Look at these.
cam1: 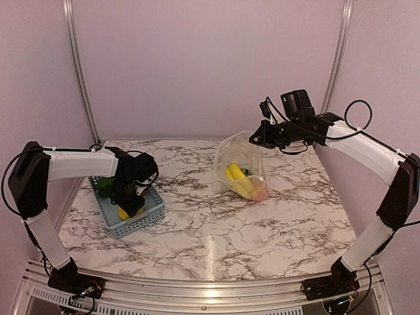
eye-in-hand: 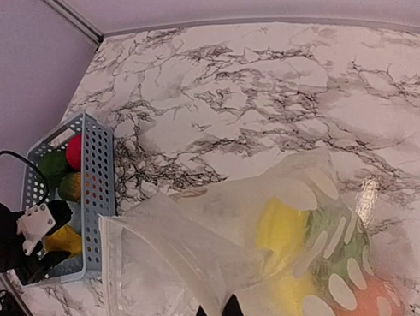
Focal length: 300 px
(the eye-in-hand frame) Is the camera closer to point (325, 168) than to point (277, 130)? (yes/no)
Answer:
yes
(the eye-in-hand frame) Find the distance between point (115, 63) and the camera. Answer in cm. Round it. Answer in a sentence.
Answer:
The camera is 65 centimeters from point (115, 63).
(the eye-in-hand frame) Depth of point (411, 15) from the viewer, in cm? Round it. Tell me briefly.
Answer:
Maybe 34 centimeters.
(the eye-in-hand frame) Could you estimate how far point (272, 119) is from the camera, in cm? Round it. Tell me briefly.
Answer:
Looks like 40 centimeters.
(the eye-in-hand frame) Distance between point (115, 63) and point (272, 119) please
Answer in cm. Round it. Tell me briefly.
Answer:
43 centimeters
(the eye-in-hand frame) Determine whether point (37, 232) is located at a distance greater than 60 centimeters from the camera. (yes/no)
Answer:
no
